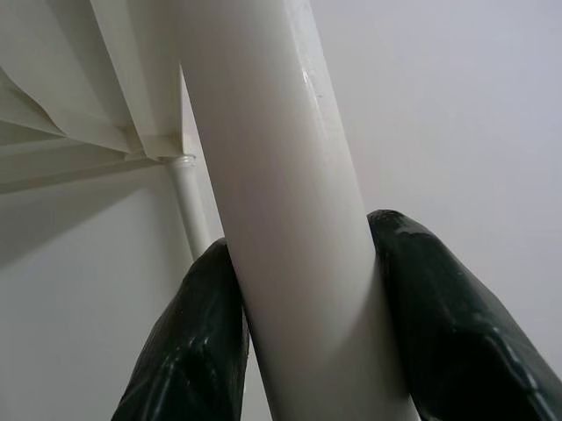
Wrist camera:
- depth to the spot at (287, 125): 0.067 m.
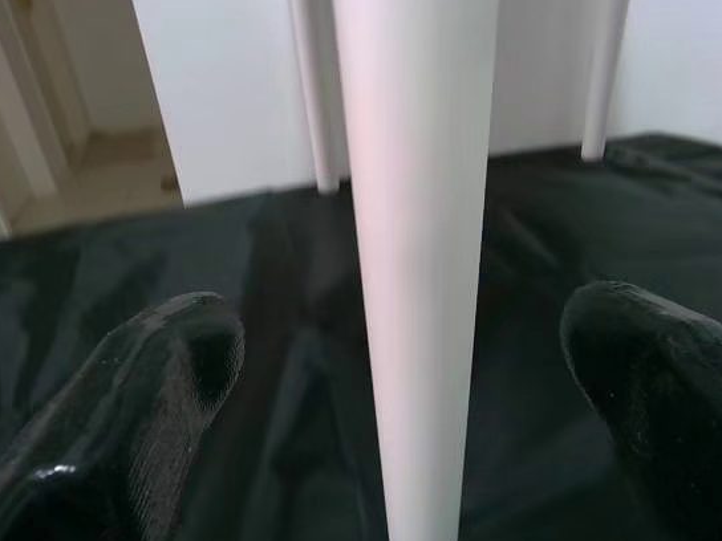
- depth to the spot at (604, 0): 0.671 m.
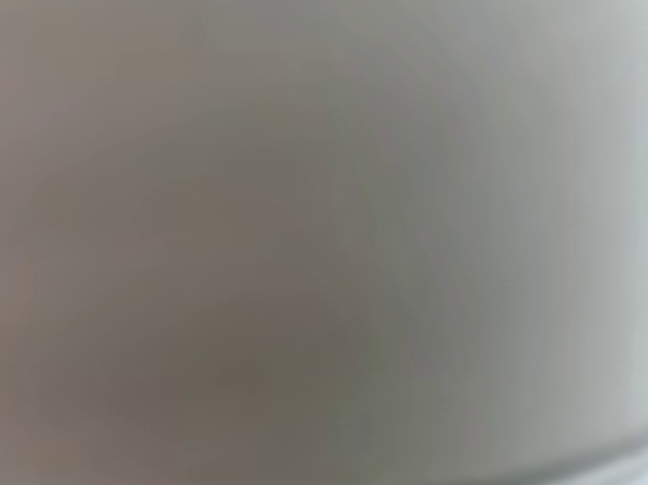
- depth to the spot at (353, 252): 0.057 m.
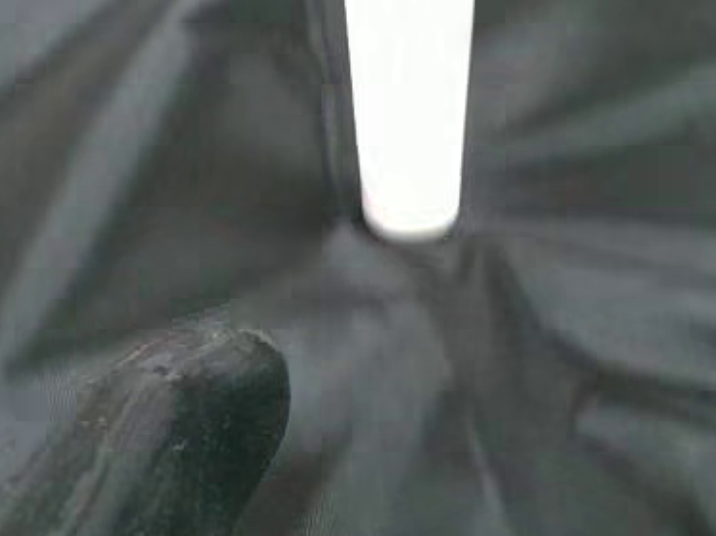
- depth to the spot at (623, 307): 0.150 m.
